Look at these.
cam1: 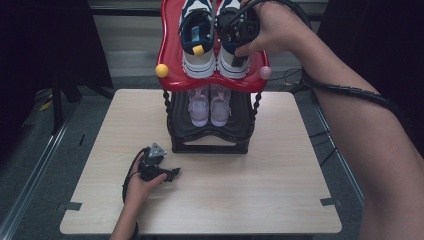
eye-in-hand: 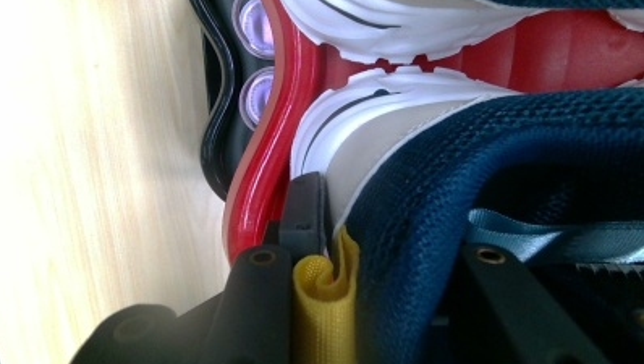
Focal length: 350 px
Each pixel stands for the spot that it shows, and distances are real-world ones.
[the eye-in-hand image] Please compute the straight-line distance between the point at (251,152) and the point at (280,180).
Approximately 17 mm
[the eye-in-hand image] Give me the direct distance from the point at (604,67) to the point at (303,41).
Approximately 110 mm
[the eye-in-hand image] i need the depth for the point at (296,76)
Approximately 142 mm
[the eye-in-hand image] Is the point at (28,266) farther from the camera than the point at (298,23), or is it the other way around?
The point at (28,266)
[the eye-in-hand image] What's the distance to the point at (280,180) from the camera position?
Approximately 148 mm
